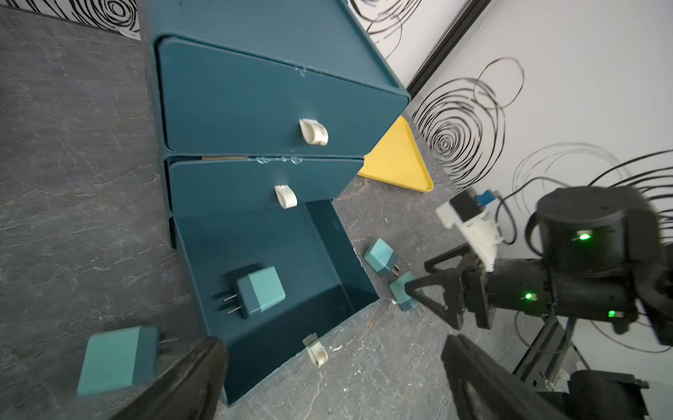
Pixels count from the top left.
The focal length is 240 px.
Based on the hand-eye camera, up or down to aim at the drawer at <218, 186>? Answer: up
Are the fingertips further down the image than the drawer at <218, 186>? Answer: yes
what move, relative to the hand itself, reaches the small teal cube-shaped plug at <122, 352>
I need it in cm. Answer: 17.2 centimeters left / 9.3 centimeters down / 6.0 centimeters forward
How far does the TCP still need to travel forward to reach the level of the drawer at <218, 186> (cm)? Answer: ~12.1 centimeters
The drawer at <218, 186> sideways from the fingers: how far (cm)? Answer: 9.6 centimeters left
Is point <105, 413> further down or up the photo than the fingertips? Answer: down
